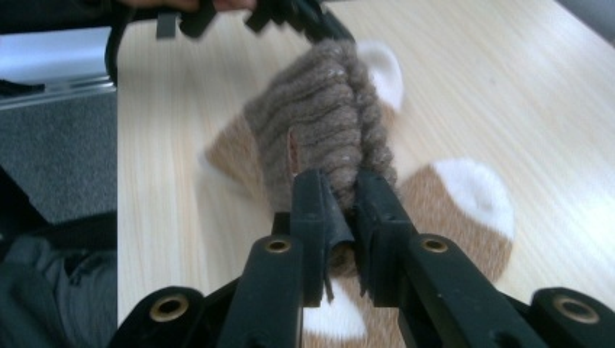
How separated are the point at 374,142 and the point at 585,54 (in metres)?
0.443

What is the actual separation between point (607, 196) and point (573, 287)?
104mm

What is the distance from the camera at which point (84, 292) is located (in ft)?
0.960

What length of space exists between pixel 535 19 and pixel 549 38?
0.139 ft

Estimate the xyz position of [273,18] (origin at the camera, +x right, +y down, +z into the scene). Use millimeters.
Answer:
(-25, -114, 230)

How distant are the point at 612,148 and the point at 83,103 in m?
1.374

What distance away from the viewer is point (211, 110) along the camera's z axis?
0.304m

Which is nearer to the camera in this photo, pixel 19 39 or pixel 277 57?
pixel 277 57

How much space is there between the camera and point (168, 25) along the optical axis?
0.369 meters

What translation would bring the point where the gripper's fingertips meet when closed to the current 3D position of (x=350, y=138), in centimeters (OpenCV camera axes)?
(0.8, -2.1, 1.2)

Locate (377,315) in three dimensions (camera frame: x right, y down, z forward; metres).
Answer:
(0.046, 0.091, 0.202)

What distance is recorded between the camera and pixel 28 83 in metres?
1.140

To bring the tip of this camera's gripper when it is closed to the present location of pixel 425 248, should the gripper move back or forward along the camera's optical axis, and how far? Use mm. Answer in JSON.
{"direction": "back", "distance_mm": 41}

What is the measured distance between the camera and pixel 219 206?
25.2cm

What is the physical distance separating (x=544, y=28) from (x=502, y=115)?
19.9 centimetres

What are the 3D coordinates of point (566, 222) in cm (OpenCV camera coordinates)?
(22.0, 4.1, 26.5)

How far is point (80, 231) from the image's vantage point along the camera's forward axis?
1.295 ft

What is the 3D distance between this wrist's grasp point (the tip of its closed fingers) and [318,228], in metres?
0.035

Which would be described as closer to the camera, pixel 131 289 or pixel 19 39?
pixel 131 289

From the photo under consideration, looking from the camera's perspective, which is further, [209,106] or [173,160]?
[209,106]

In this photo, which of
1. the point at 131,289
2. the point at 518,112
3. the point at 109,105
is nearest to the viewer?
the point at 131,289

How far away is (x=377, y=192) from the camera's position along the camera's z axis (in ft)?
0.306

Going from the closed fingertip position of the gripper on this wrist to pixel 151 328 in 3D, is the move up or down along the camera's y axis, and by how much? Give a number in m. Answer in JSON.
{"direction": "down", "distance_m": 0.020}

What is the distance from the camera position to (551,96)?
1.147 feet

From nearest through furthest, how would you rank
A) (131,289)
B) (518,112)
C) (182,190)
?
(131,289) < (182,190) < (518,112)

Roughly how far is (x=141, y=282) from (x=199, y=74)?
21.1cm

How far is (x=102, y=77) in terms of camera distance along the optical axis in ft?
3.855
